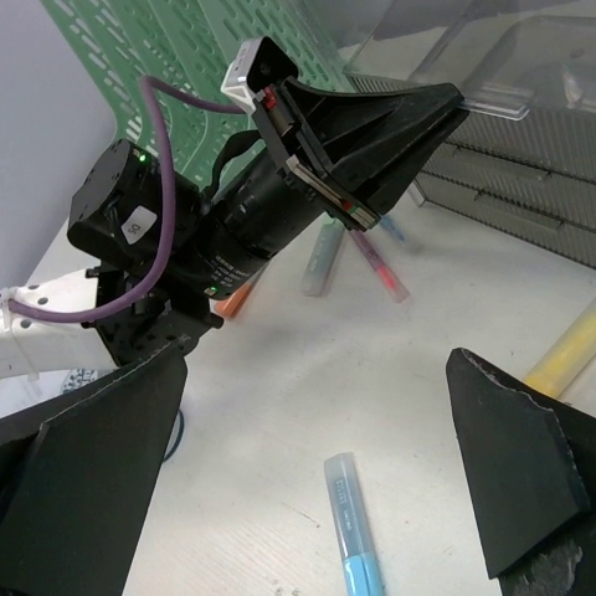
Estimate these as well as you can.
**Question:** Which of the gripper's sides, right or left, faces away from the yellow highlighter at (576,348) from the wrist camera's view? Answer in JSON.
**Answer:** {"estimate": "left"}

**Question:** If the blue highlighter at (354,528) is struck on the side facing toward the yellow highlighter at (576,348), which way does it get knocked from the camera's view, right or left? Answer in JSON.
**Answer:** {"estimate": "left"}

